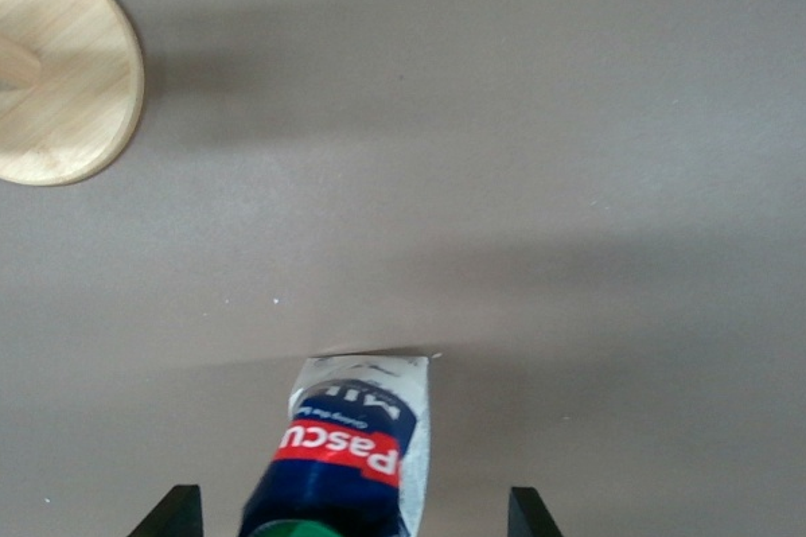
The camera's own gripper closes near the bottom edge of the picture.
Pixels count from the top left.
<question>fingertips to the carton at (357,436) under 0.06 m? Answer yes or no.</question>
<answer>Yes.</answer>
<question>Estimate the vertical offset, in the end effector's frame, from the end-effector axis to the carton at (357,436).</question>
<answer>Up by 0.024 m.</answer>
